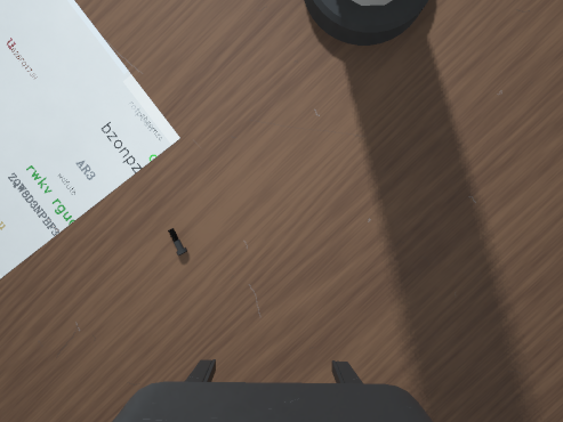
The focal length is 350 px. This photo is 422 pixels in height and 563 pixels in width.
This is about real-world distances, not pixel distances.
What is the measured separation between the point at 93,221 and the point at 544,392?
1.150ft

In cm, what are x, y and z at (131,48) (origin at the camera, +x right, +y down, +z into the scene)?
(-10.7, -11.5, 25.8)

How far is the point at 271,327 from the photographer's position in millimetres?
252

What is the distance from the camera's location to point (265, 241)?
254 millimetres

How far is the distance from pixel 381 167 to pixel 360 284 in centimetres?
8.6

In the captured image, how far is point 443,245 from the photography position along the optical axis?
10.07 inches

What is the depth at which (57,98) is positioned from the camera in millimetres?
256

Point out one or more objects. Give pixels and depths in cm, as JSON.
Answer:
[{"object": "bolt", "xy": [177, 242], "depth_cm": 24.7}]

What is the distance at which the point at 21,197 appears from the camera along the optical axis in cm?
25.3

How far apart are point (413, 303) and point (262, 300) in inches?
4.33

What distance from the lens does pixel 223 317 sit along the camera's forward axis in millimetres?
252

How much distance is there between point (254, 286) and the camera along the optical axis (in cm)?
25.3

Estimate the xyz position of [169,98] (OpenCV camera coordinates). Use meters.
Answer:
(-0.080, -0.080, 0.257)

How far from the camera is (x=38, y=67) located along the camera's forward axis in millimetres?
256
